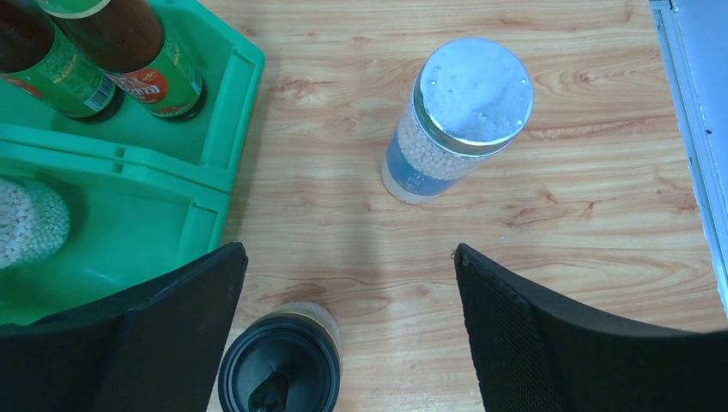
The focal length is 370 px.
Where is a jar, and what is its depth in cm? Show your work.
Location: (466, 113)
Edges: (412, 89), (489, 156)
Size in the image = √((489 - 412)² + (156 - 89)²) = 102 px
Real size ≈ 5.0 cm
Depth = focal length · real size / size in the image = 370 · 5.0 / 102 = 18.1 cm
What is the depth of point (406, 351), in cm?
29.6
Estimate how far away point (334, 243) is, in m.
0.308
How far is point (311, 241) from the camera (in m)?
0.308
